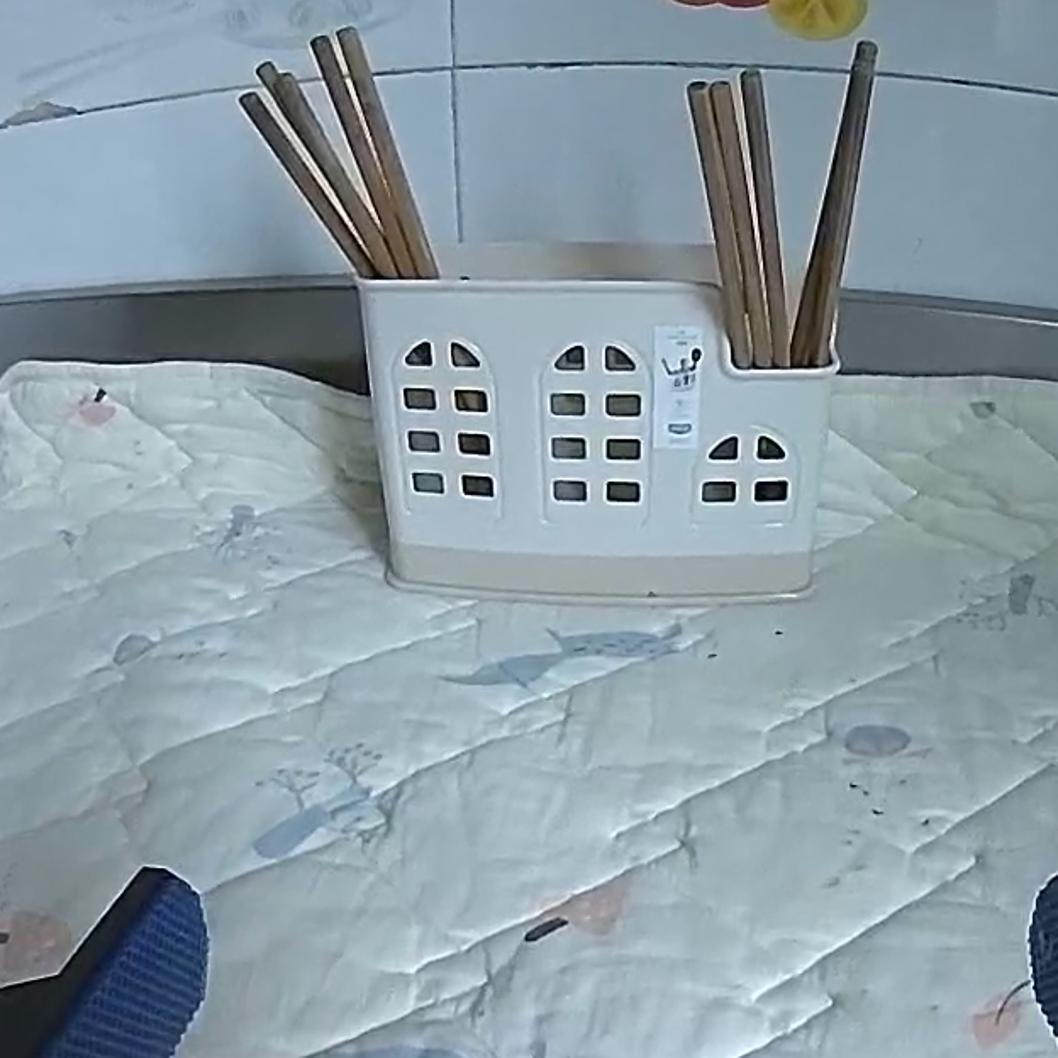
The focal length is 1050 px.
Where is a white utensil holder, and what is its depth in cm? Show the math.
Pixel: (572, 439)
Endpoints: (375, 422), (826, 422)
Span in the image = 826 − 375 = 451 px
Actual span ≈ 18.8 cm
Depth = focal length × actual span ÷ span in the image = 1050 × 18.8 ÷ 451 = 43.8 cm
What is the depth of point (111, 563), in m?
0.485
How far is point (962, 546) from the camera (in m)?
0.491
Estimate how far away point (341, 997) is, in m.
0.272
